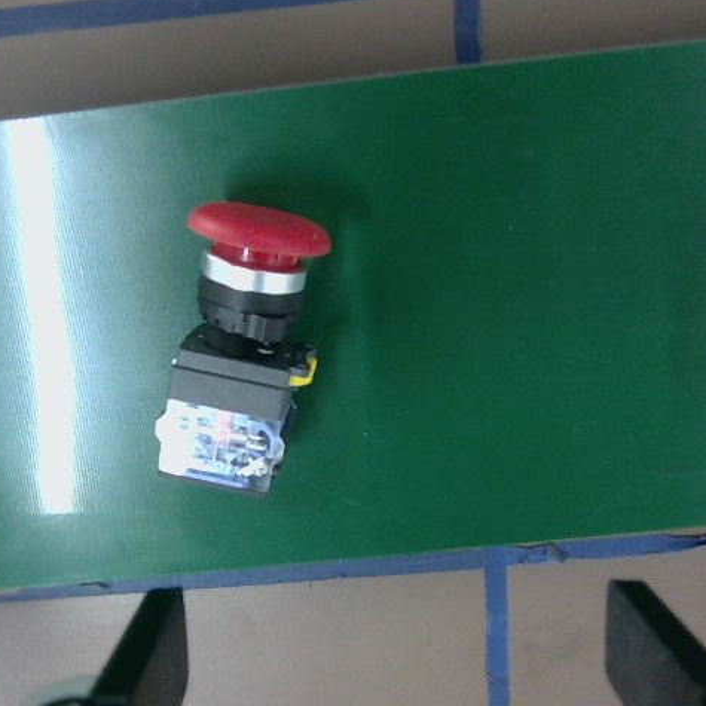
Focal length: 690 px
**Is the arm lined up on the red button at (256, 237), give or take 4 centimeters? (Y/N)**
N.

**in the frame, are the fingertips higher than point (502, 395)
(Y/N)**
N.

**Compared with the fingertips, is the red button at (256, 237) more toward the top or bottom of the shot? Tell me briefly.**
The red button at (256, 237) is nearer the top of the shot than the fingertips.

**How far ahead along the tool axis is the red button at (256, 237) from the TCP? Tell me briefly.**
That'd be 2.6 centimeters.

